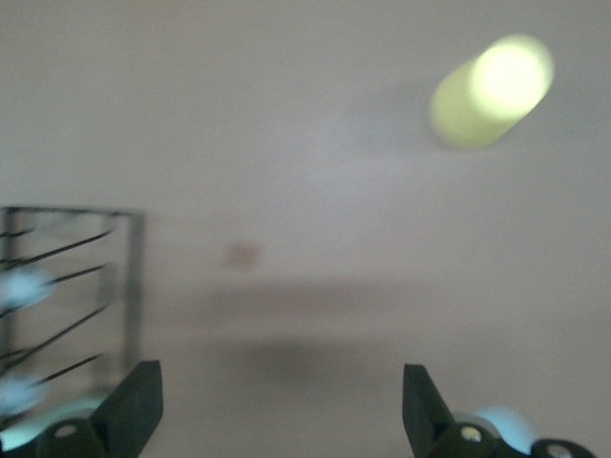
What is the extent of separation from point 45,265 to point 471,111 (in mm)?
414

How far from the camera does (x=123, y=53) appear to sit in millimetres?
394

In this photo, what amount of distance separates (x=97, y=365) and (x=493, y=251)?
0.399 metres

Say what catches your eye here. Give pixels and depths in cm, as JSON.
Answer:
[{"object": "rack", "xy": [56, 296], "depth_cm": 40.6}]

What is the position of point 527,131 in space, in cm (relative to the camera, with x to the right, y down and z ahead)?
(20.8, -9.1, 37.7)

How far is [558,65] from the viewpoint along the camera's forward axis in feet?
1.225

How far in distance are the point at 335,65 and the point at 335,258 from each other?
183mm

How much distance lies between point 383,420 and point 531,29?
0.396 m

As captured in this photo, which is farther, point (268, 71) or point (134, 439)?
point (268, 71)

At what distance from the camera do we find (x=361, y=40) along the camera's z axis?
0.382 metres

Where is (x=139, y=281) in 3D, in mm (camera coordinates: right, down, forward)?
(-161, 51, 401)

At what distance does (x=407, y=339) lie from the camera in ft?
1.278

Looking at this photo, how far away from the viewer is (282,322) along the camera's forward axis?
395mm

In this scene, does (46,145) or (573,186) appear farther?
(46,145)

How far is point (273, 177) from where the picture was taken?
391mm

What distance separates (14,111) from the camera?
15.78 inches

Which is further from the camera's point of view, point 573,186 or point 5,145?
point 5,145

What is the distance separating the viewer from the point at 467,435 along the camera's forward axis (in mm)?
103
